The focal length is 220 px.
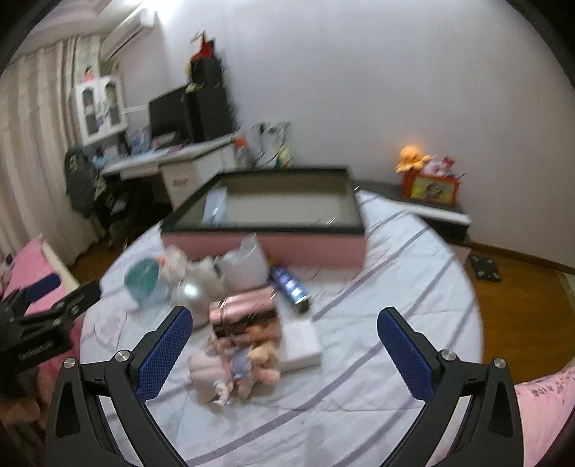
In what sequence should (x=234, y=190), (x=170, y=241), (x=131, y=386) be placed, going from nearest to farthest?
1. (x=131, y=386)
2. (x=170, y=241)
3. (x=234, y=190)

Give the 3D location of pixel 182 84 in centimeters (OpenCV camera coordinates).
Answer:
(-81.4, -131.2, 130.6)

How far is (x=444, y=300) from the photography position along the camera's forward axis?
200 millimetres

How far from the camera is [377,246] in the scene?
29.5 cm

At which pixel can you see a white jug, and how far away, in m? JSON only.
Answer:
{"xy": [244, 266], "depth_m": 0.235}

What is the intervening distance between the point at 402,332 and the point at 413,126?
55.19 inches

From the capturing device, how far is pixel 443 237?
973 mm

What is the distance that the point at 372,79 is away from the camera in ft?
3.08

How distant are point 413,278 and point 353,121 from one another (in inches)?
48.74

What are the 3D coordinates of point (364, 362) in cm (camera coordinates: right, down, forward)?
(7.1, 10.1, 16.6)

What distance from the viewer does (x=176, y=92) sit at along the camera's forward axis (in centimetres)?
120.8

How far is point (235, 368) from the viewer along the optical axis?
15.0 centimetres

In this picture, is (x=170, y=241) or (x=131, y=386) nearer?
(x=131, y=386)

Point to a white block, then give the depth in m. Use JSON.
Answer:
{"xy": [300, 345], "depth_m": 0.172}

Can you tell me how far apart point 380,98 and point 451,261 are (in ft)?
3.96

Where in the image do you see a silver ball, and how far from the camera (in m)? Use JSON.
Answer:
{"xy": [191, 296], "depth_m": 0.200}

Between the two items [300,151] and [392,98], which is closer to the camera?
[392,98]

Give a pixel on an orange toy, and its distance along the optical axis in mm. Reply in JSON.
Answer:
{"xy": [413, 158], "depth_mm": 986}

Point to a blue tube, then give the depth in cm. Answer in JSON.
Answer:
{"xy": [291, 287], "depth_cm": 23.1}

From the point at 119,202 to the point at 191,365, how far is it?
1.90 m

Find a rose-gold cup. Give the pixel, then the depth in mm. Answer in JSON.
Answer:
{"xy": [243, 313], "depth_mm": 157}

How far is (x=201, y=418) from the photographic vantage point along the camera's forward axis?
13.2 centimetres

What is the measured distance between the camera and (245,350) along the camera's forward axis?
0.16 meters
